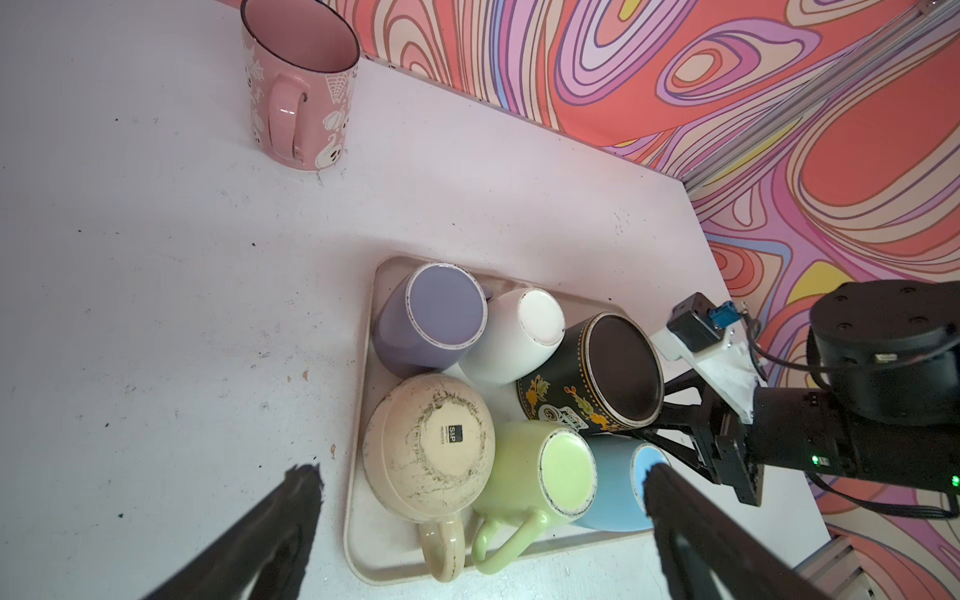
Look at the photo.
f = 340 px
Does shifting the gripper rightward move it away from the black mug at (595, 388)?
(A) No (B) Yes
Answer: A
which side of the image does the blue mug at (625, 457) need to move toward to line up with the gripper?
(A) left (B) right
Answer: A
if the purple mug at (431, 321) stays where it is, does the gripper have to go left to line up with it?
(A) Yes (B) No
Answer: A
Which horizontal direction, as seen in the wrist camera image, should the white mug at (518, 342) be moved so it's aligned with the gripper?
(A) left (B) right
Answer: A
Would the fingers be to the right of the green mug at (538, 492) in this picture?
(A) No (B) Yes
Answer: A
